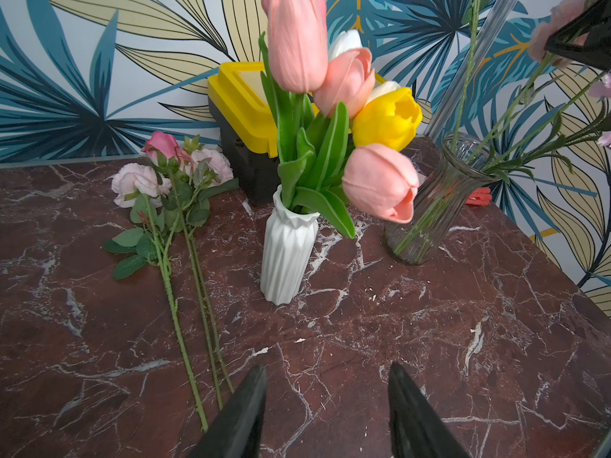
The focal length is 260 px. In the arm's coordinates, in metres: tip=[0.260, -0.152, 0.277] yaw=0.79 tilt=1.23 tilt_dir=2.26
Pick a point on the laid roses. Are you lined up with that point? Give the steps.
Laid roses: at (166, 170)
Spot straight below the gripper: (259, 443)
Error right in the picture ≈ -0.209 m
Error up in the picture ≈ 0.319 m
Picture right, in the arm's axes = (cos(yaw), sin(yaw)) = (cos(0.79), sin(0.79)) = (0.704, 0.710)
Picture up, in the arm's axes = (-sin(yaw), cos(yaw)) = (-0.710, 0.704)
Move = error right × picture right + error up × picture up = -0.209 × (0.704, 0.710) + 0.319 × (-0.710, 0.704) = (-0.374, 0.076) m
Target = tip + move = (0.260, -0.152) + (-0.374, 0.076) = (-0.114, -0.076) m
Distance to move = √((-0.374)² + 0.076²) = 0.382 m
Lined up (within 0.02 m)? 0.382 ≥ 0.02, so no
